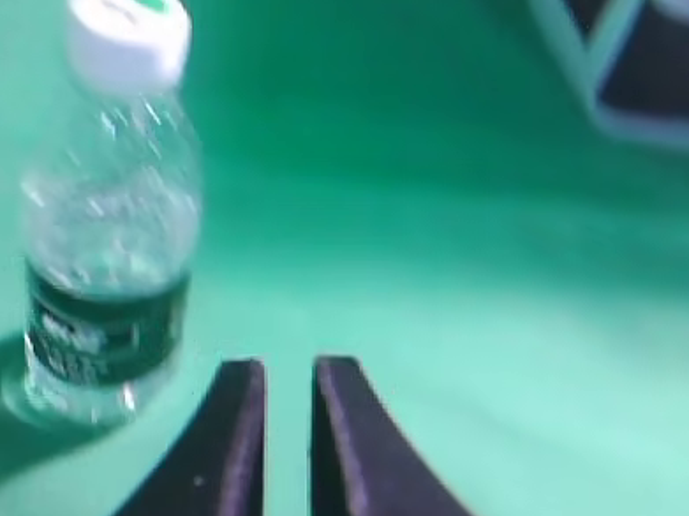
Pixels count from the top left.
### Looking at the image, is the bottle situated on the gripper's left or right?
left

### how far forward must the claw go to be level with the bottle
No need to be exact. Write numbers in words.
one hundred forty-four millimetres

